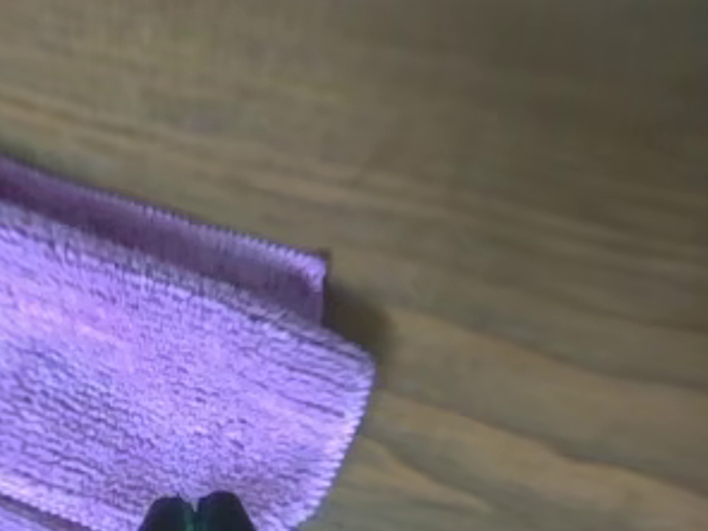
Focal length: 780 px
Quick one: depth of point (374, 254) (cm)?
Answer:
23.6 cm
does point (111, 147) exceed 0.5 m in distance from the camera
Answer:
no
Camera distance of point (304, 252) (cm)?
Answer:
23.3 cm
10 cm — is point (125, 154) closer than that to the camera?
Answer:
no
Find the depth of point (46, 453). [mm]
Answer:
215 mm
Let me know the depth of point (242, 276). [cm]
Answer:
23.0 cm
